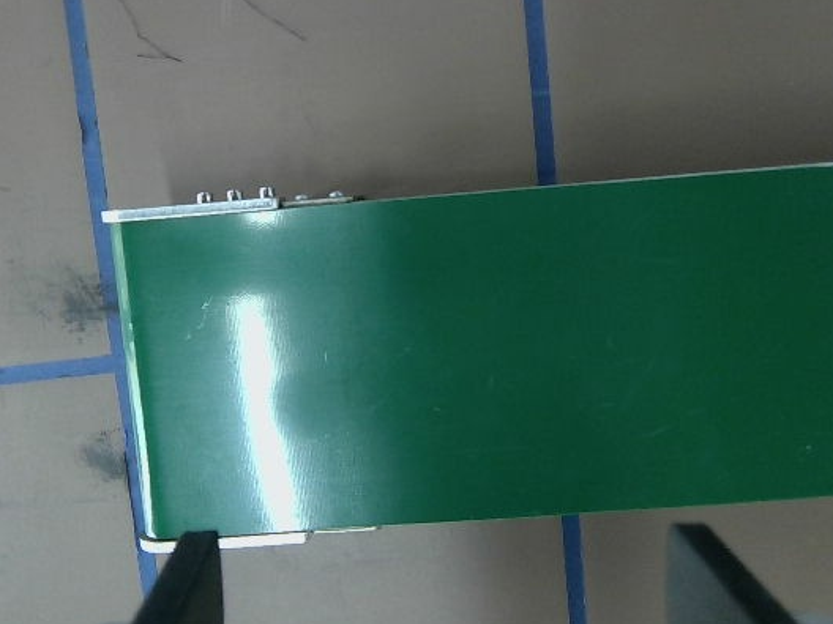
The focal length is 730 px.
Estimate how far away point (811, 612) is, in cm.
40.5
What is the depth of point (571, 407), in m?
0.331
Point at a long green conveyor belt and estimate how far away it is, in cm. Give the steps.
Pixel: (663, 342)
Endpoints: (496, 192), (521, 514)
Size in the image = sqrt((521 - 496)^2 + (514 - 192)^2) = 323 px
Actual size ≈ 14.7 cm
Depth = focal length * actual size / size in the image = 730 * 14.7 / 323 = 33.2 cm
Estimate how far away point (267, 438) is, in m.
0.336
